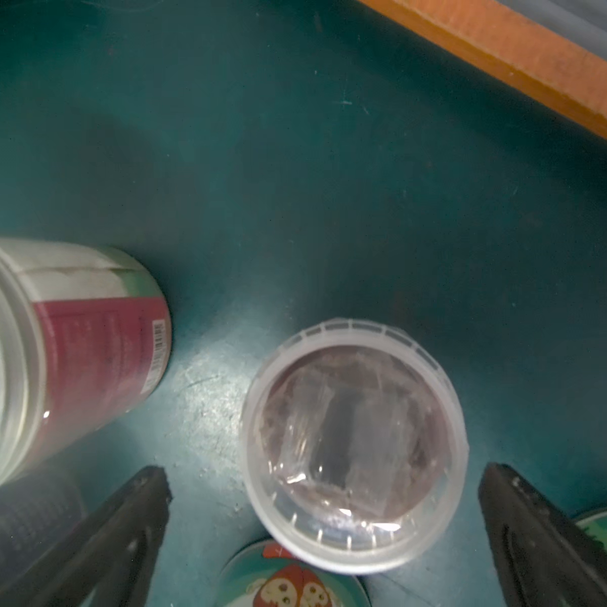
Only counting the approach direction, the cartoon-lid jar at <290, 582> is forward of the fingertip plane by 0.015 m.
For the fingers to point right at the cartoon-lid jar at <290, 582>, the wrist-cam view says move down.
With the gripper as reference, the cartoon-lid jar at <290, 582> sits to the left.
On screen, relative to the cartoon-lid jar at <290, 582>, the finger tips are higher.
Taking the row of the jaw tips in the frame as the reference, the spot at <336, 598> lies below it.
